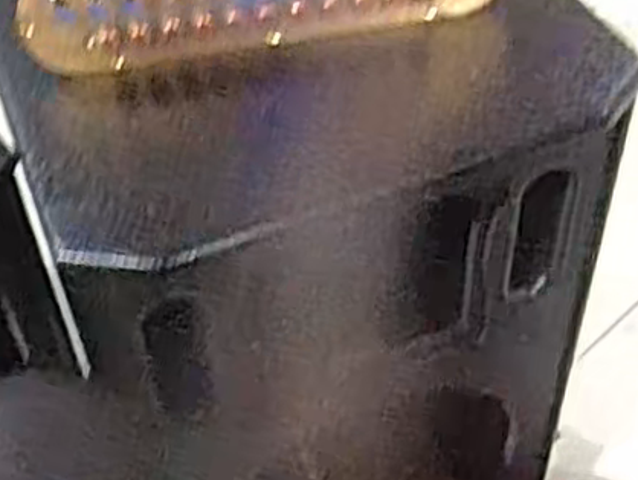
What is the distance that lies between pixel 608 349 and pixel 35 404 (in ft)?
2.56

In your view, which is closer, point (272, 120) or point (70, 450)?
point (70, 450)

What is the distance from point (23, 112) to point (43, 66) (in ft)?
0.10

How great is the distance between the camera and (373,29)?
61.2 cm

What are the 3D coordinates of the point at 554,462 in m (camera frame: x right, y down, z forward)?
(0.249, 0.235, 1.091)

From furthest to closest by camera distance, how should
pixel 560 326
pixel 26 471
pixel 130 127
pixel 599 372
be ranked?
1. pixel 599 372
2. pixel 560 326
3. pixel 130 127
4. pixel 26 471

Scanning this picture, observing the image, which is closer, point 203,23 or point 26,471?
point 26,471

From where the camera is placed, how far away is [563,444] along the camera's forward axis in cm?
109.0

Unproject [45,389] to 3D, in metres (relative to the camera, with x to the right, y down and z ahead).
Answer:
(-0.143, 0.078, 0.517)

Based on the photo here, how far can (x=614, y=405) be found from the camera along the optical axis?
3.582 ft

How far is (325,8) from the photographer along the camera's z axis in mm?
603

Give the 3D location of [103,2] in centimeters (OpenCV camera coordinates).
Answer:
(-12.7, -13.9, 57.9)

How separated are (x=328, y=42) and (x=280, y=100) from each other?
4.6 centimetres

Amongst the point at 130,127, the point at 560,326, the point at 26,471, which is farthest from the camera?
the point at 560,326

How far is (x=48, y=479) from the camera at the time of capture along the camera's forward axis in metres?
0.51

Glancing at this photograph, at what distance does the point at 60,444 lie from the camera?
517mm

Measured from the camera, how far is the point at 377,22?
61.0 centimetres

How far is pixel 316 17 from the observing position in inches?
23.76

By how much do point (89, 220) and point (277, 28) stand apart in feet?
0.55

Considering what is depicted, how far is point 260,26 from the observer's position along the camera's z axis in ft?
1.96

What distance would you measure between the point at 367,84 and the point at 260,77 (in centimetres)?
6.7

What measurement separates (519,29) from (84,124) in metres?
0.28

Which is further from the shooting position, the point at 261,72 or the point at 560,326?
the point at 560,326
